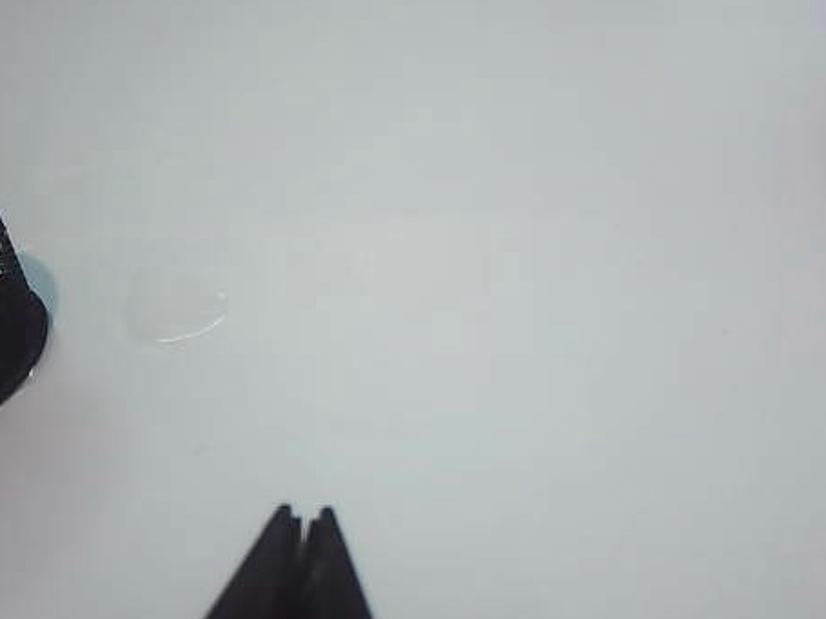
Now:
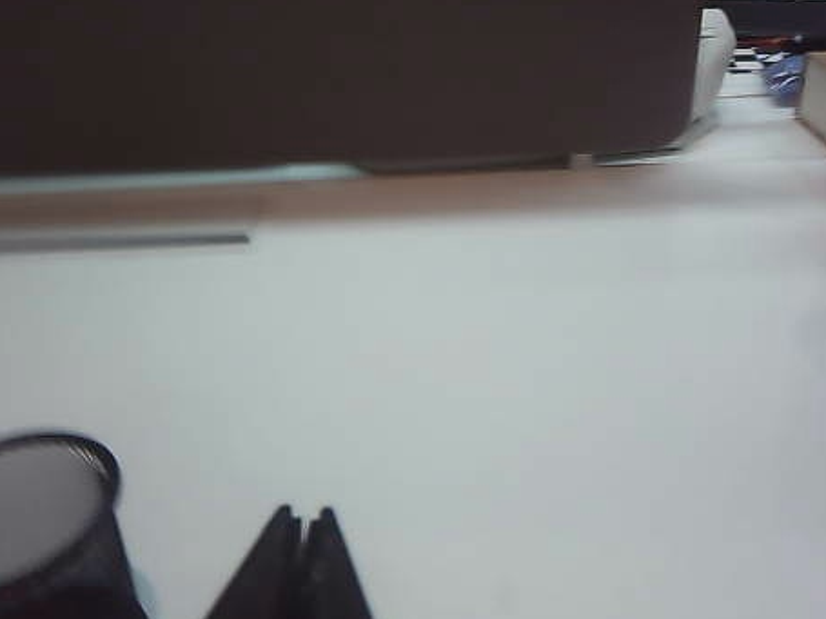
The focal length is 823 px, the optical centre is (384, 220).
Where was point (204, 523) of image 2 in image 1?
[115, 209]
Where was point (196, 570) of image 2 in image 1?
[104, 255]
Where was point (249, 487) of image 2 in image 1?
[172, 175]
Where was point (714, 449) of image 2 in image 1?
[732, 132]
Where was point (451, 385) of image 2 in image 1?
[419, 78]
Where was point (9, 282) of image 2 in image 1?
out of view
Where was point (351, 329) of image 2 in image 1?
[300, 26]
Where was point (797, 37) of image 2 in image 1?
out of view
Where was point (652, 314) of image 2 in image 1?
[659, 9]
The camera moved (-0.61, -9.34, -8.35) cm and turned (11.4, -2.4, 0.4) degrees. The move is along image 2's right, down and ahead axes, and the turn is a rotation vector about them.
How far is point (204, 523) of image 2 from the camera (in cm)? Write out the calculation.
Same point in image 1: (115, 209)
Lens distortion: small
Corrected for the turn = (115, 209) rotated by (-11.4, 2.4, -0.4) degrees = (149, 375)
Disparity in y = 375 - 523 = -148 px
Pixels from centre = 375 - 220 = 155 px
Depth = (focal length * move down - pixels from centre * move ahead) / disparity = (823 * (-9.34) - 155 * (-8.35)) / (-148) = (-7686.82 - (-1294.25)) / (-148) = -6392.57 / (-148) = 43.2 cm
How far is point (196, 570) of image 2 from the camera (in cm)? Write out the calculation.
Same point in image 1: (104, 255)
Lens distortion: small
Corrected for the turn = (104, 255) rotated by (-11.4, 2.4, -0.4) degrees = (135, 423)
Disparity in y = 423 - 570 = -147 px
Pixels from centre = 423 - 220 = 203 px
Depth = (focal length * move down - pixels from centre * move ahead) / disparity = (823 * (-9.34) - 203 * (-8.35)) / (-147) = (-7686.82 - (-1695.05)) / (-147) = -5991.77 / (-147) = 40.8 cm
